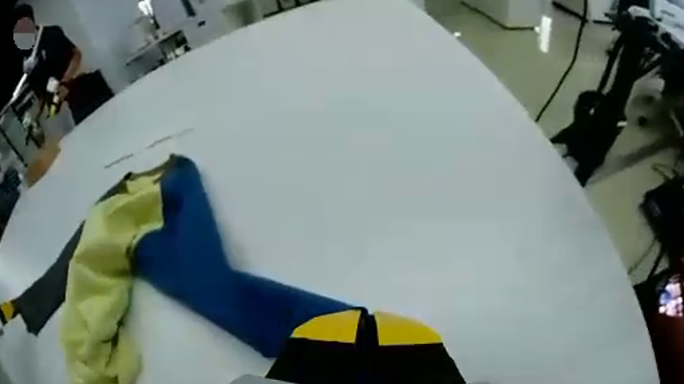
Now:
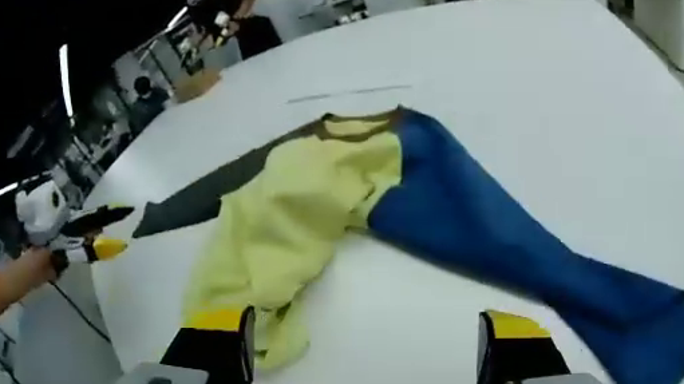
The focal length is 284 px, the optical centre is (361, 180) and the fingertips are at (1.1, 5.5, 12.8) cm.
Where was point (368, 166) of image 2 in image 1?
[140, 215]
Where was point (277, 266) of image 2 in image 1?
[99, 308]
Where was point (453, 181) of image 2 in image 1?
[198, 220]
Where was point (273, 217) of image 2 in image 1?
[83, 271]
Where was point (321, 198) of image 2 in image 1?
[106, 247]
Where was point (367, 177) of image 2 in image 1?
[139, 225]
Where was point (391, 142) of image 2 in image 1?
[154, 190]
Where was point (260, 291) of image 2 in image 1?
[94, 330]
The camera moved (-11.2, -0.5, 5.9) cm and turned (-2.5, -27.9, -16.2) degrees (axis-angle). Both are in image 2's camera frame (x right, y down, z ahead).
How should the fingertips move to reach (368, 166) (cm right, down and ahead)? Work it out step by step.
Same point in image 1: (140, 215)
Lens distortion: too large to triangulate
Depth ≈ 28.4 cm
Right of the camera = (x - centre x) × depth / focal length = (368 - 361) × 28.4 / 284 = 0.7 cm
Down from the camera = (y - centre y) × depth / focal length = (166 - 180) × 28.4 / 284 = -1.4 cm
From the fingertips = (right, down, depth) - fingertips = (0.7, -1.4, 28.4) - (1.1, 5.5, 12.8) = (-0.4, -6.9, 15.6) cm
Between the fingers? no
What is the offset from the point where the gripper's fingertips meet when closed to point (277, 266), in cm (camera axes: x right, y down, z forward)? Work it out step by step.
Same point in image 1: (99, 308)
Lens distortion: too large to triangulate
Depth ≈ 21.1 cm
Right of the camera ≈ -6.6 cm
Down from the camera ≈ 6.9 cm
From the fingertips = (right, down, depth) - fingertips = (-6.6, 6.9, 21.1) - (1.1, 5.5, 12.8) = (-7.7, 1.4, 8.3) cm
Between the fingers? no
